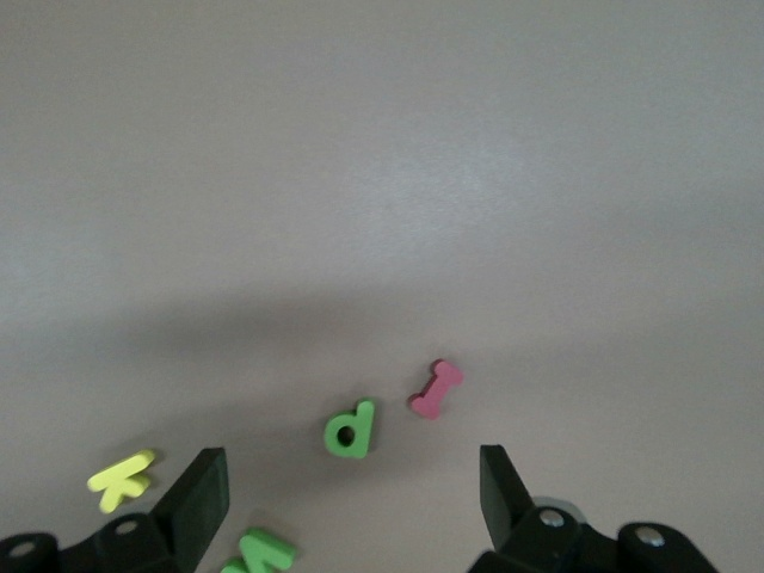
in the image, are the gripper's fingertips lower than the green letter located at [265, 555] No.
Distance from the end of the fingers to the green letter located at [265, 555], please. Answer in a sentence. The separation between the fingertips and the green letter located at [265, 555] measures 5.4 in.
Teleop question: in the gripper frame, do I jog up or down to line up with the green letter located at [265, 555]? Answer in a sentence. For pointing at the green letter located at [265, 555], the required vertical shift in the end effector's frame is down.
